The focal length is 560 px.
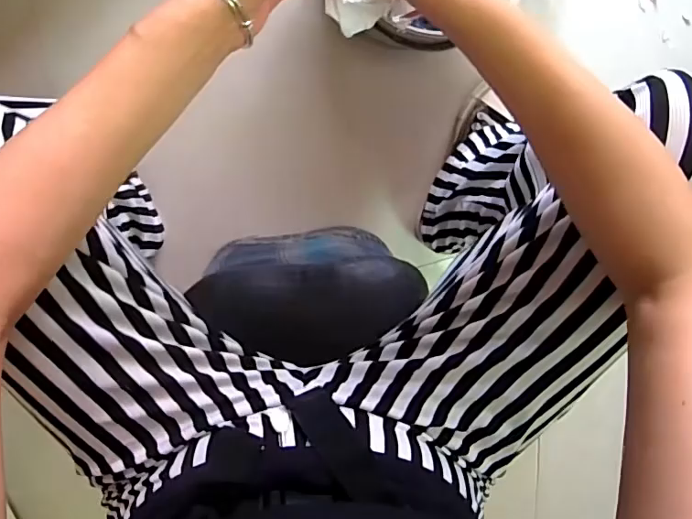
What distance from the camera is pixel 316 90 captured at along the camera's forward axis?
0.697 m

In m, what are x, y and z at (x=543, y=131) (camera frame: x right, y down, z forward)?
(0.114, -0.067, 0.299)

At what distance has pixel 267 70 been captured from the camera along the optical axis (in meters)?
0.681

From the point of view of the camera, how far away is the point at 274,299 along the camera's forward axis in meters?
0.534

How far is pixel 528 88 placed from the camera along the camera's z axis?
0.939 feet

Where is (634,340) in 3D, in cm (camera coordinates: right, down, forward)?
(16.9, 5.1, 29.3)

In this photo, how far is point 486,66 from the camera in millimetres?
301

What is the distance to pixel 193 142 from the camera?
69.6cm

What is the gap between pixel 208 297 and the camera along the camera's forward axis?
0.541m

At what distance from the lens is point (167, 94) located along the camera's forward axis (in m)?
0.285

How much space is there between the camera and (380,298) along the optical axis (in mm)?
543
